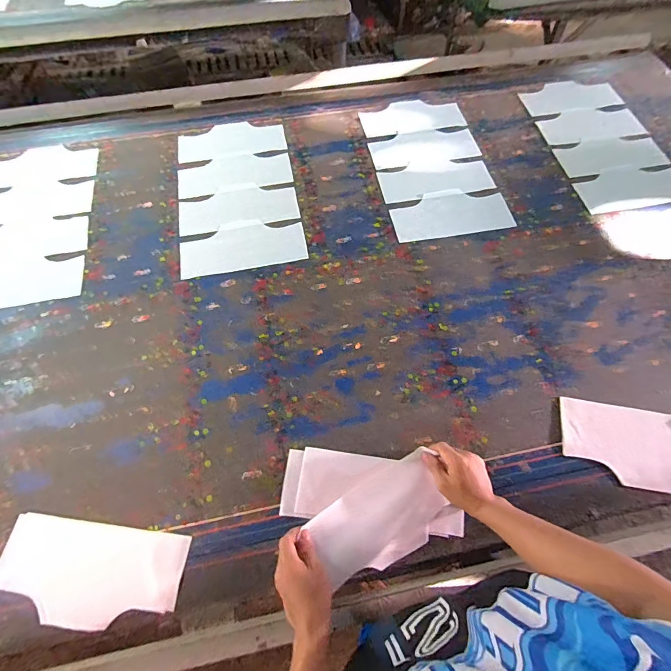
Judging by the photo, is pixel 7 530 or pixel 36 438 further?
pixel 36 438

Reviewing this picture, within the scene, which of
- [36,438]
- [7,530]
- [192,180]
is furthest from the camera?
[192,180]

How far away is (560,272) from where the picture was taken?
2.643ft

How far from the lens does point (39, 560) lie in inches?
23.01

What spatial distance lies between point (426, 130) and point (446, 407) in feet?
2.523

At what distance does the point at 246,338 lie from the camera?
751 mm

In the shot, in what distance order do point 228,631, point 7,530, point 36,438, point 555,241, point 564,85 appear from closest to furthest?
point 228,631
point 7,530
point 36,438
point 555,241
point 564,85

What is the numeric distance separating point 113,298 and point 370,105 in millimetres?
860

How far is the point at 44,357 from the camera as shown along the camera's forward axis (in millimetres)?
737

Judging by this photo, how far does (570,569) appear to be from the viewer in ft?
1.538

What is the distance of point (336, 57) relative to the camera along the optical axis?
1.444 metres

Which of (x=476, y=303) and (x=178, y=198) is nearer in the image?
(x=476, y=303)

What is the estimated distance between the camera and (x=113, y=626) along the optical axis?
1.818ft

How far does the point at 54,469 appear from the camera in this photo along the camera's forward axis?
64.1 centimetres

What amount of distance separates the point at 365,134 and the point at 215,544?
1.013 m

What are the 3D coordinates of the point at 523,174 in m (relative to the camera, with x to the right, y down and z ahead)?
(0.475, -0.407, 0.929)

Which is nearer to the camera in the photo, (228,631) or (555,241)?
(228,631)

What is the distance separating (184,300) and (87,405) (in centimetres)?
27.1

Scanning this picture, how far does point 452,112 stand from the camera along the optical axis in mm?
1034

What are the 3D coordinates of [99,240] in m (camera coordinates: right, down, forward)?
(-0.552, -0.222, 0.858)

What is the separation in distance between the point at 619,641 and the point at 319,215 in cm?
83.4

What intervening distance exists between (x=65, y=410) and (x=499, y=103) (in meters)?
1.309

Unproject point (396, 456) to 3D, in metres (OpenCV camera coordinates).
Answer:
(0.109, 0.218, 0.660)
